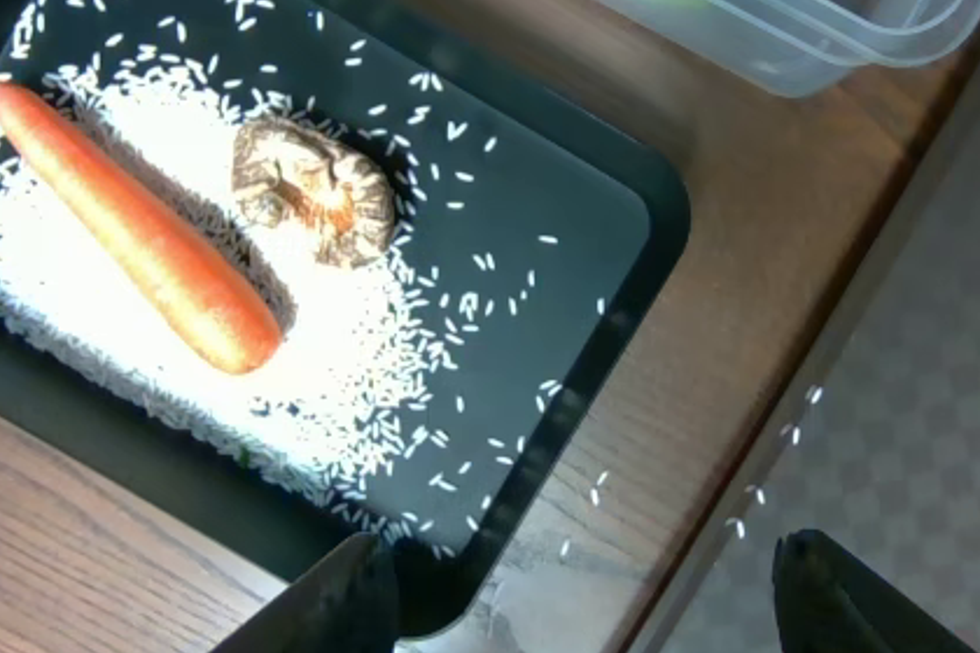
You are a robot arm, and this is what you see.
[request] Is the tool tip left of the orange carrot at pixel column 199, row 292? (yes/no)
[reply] no
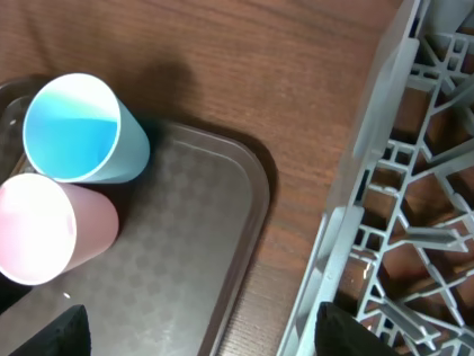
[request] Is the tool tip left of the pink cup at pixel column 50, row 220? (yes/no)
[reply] no
